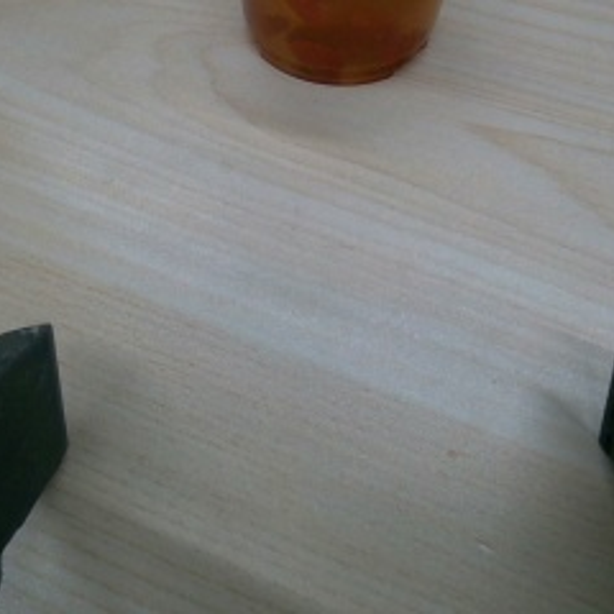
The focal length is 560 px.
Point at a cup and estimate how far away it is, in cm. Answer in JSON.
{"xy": [341, 31], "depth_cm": 12.4}
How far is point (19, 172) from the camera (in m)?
0.12
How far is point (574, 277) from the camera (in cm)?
11.2
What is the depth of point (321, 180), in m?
0.12
